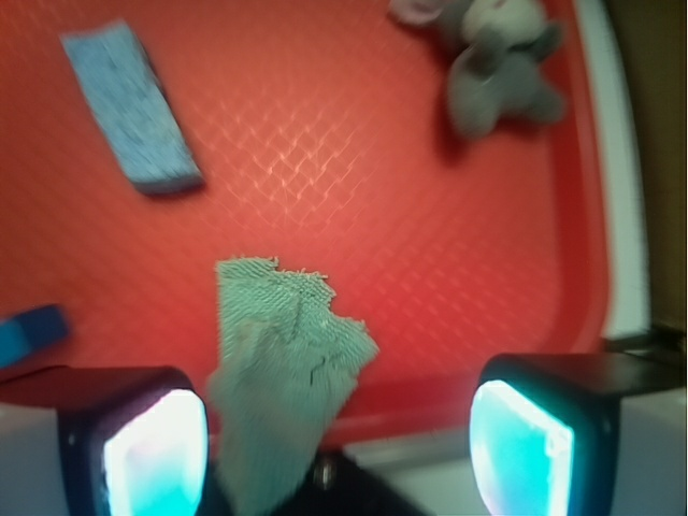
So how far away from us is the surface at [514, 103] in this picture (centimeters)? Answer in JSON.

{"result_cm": 15.5}

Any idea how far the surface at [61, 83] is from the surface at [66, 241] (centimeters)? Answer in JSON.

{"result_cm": 6.9}

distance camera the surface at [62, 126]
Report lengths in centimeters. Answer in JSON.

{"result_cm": 14.3}

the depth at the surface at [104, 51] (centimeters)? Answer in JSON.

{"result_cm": 13.2}

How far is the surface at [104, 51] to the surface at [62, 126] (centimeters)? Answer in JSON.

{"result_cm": 3.8}

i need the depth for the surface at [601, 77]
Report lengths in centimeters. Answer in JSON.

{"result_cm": 17.9}

